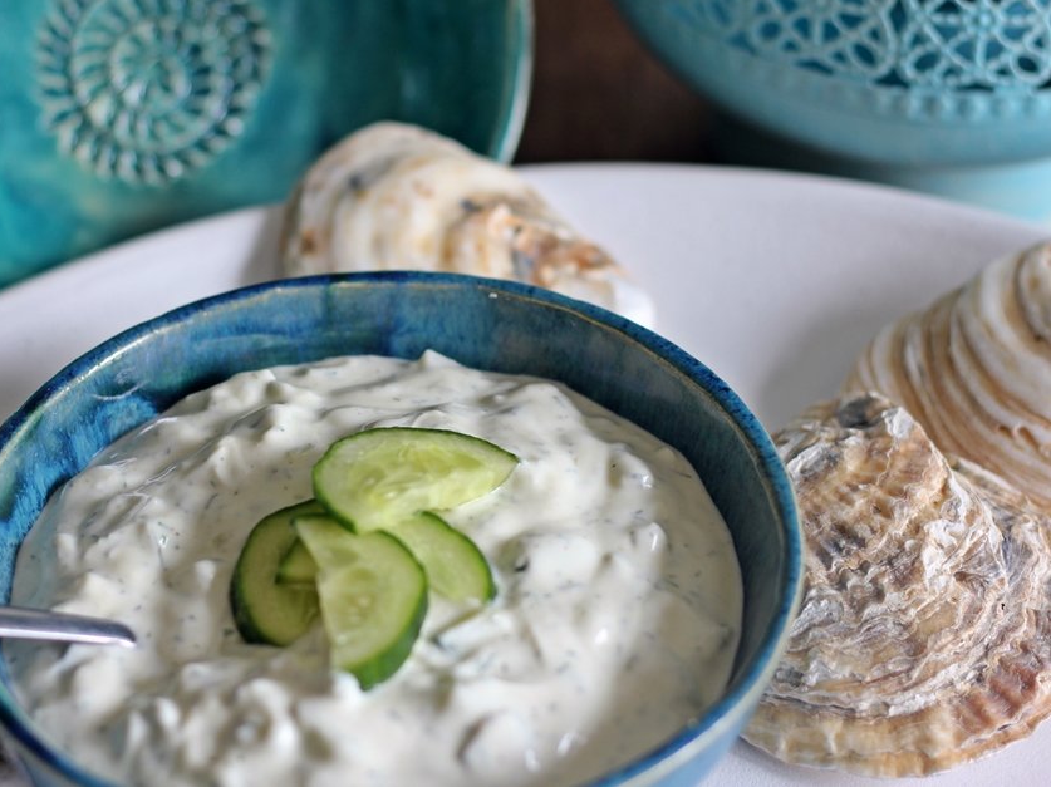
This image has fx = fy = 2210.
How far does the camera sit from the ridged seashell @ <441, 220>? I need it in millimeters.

441

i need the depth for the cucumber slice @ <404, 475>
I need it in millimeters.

337

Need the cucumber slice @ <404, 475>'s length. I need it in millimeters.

31

